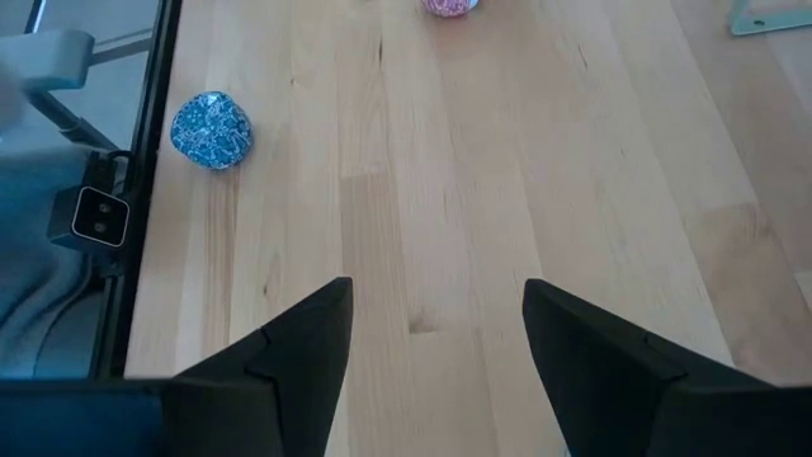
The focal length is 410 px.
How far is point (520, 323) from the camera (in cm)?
26.8
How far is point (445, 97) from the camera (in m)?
0.34
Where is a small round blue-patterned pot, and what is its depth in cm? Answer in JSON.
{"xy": [209, 133], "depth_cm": 33.4}
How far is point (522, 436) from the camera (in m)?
0.25
